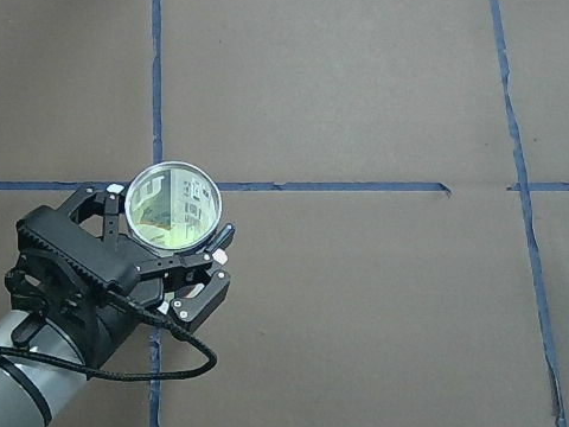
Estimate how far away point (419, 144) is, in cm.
92.2
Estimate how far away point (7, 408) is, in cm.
53.1
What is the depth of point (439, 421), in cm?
81.0
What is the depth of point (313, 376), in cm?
82.3
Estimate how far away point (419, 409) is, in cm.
81.6
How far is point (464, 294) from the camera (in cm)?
85.7
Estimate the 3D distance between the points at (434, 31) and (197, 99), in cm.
29.5
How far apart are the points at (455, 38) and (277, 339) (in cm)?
43.2
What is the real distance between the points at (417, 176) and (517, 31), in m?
0.240
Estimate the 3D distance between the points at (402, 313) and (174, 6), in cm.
44.6
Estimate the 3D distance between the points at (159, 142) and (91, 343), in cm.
39.6
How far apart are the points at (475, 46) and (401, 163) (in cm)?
18.9
